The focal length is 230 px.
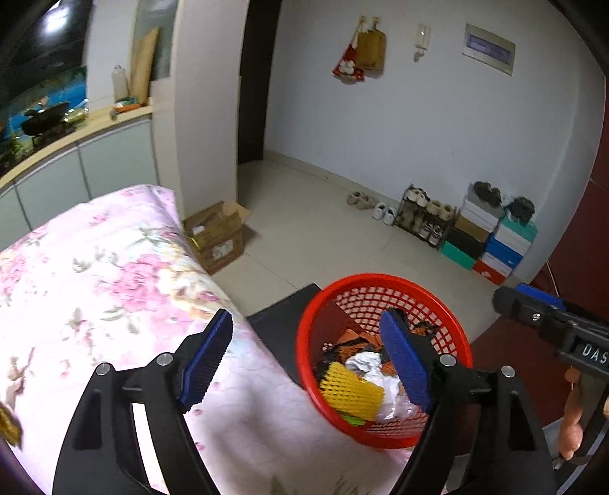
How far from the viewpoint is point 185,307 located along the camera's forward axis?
191mm

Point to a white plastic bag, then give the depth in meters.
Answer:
[365, 366], 0.255 meters

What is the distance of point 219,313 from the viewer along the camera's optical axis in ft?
0.35

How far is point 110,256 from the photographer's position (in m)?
0.22

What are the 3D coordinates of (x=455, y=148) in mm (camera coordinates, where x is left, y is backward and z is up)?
(-1068, -1286, 738)

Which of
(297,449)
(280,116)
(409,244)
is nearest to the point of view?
(297,449)

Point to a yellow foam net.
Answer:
(350, 390)

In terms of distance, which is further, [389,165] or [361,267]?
[389,165]

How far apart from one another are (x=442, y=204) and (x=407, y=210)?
0.893 feet

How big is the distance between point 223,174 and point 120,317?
1.00 metres

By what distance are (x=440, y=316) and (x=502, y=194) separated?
1.64 metres

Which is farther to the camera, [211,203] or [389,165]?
[389,165]

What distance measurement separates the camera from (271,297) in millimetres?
1047

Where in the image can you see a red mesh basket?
[381,279]

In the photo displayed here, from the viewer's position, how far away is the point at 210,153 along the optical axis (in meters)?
0.91

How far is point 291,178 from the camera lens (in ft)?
6.58

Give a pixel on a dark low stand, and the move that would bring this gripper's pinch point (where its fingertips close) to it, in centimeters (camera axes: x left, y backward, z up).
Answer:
[281, 331], offset (3.9, -26.7, -10.4)

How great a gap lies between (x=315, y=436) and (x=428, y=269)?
143.5cm

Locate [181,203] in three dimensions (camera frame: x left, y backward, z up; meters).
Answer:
(0.557, -0.945, 0.223)

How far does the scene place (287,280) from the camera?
3.727 feet

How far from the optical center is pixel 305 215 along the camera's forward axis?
5.187ft

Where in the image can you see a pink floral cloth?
(95, 266)
